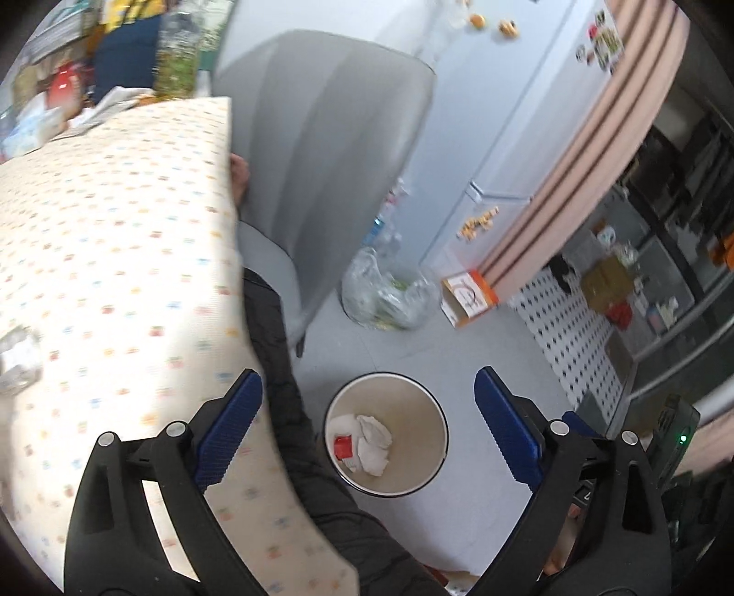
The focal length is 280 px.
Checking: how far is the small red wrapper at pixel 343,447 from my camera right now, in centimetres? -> The small red wrapper at pixel 343,447 sits about 61.4 centimetres away.
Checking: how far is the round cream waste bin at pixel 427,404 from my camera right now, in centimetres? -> The round cream waste bin at pixel 427,404 sits about 53.5 centimetres away.
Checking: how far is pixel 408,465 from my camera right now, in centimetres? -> Pixel 408,465 sits about 54.6 centimetres away.
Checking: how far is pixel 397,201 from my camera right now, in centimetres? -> Pixel 397,201 sits about 111.4 centimetres away.
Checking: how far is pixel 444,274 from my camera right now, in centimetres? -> Pixel 444,274 sits about 120.5 centimetres away.
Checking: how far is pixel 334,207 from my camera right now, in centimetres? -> Pixel 334,207 sits about 43.9 centimetres away.
